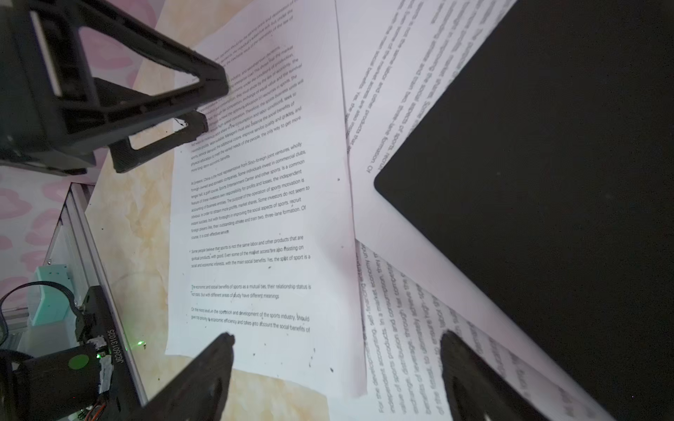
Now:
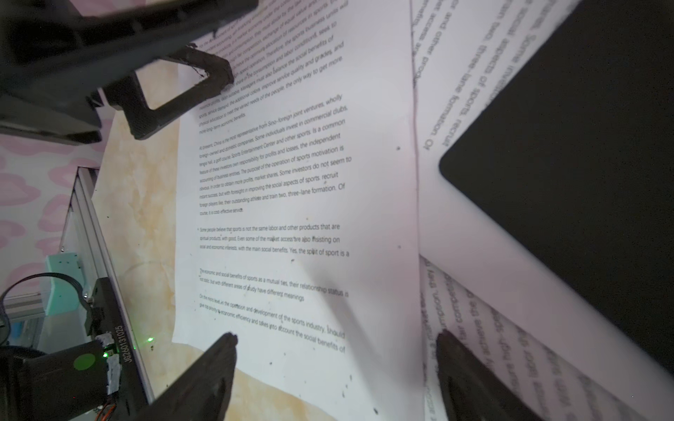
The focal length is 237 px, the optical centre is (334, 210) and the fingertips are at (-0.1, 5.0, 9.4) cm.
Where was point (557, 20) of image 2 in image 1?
[440, 94]
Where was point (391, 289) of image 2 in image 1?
[341, 279]
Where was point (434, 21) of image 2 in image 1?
[372, 87]
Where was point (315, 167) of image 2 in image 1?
[285, 194]
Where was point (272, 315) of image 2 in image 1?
[254, 315]
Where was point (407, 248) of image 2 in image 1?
[347, 247]
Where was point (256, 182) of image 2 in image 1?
[239, 208]
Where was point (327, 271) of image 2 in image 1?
[295, 271]
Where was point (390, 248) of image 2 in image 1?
[336, 248]
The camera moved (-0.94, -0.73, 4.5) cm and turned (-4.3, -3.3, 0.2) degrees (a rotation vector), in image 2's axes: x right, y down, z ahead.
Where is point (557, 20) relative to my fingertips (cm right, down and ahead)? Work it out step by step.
Same point in image 1: (440, 94)
Lens distortion: small
With the camera's turn undone = (440, 94) rotated by (4.3, 3.3, -0.2) degrees = (461, 67)
Parallax in x = 461 - 557 = -96 px
Pixels from centre = 461 - 334 = 127 px
Depth = (focal length * move right - pixels from centre * move ahead) / parallax = (237 * (-0.94) - 127 * 4.5) / (-96) = (-222.78 - 571.5) / (-96) = -794.28 / (-96) = 8.3 cm
Right of the camera ≈ 7.8 cm
Down from the camera ≈ -6.3 cm
Offset = (right, down, depth) - fingertips = (7.8, -6.3, 8.3) - (-0.1, 5.0, 9.4) = (7.9, -11.3, -1.1) cm
Between the fingers? no
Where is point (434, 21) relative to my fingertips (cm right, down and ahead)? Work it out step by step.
Same point in image 1: (372, 87)
Lens distortion: small
With the camera's turn undone = (372, 87) rotated by (4.3, 3.3, -0.2) degrees = (388, 62)
Parallax in x = 388 - 434 = -46 px
Pixels from centre = 388 - 334 = 54 px
Depth = (focal length * move right - pixels from centre * move ahead) / parallax = (237 * (-0.94) - 54 * 4.5) / (-46) = (-222.78 - 243) / (-46) = -465.78 / (-46) = 10.1 cm
Right of the camera ≈ 4.3 cm
Down from the camera ≈ -7.6 cm
Offset = (right, down, depth) - fingertips = (4.3, -7.6, 10.1) - (-0.1, 5.0, 9.4) = (4.4, -12.6, 0.7) cm
Between the fingers? no
